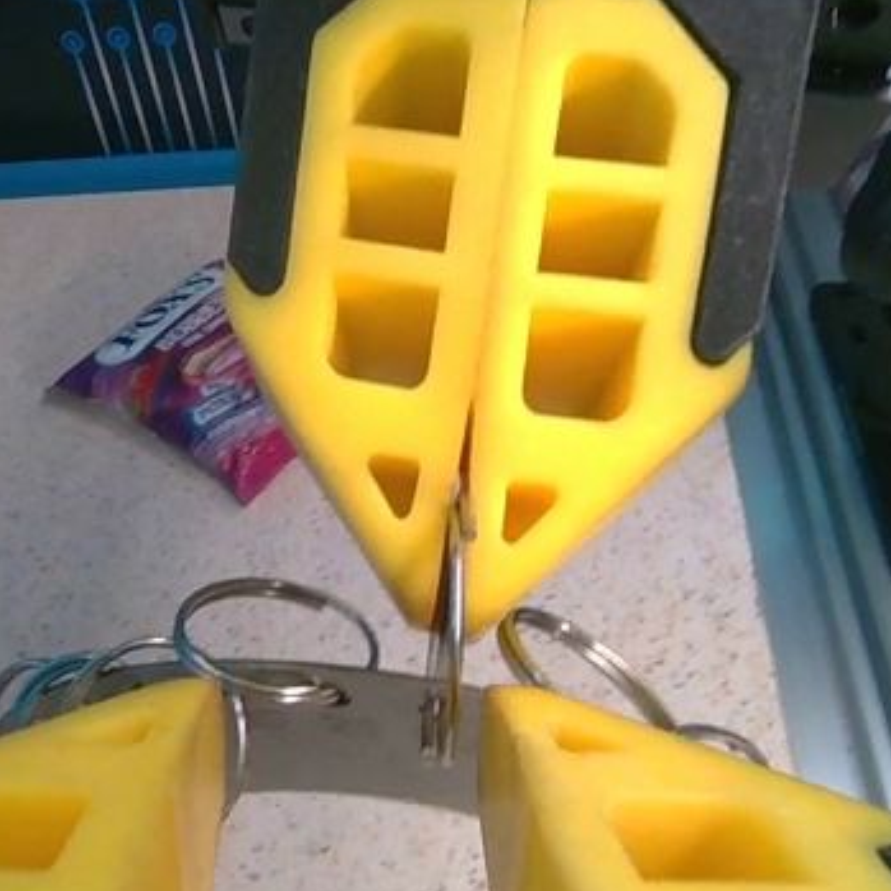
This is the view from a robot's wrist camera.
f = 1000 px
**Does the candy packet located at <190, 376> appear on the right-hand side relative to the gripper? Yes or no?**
no

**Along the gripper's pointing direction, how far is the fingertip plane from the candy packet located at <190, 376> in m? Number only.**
0.401

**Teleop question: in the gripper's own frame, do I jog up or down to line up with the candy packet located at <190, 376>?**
down

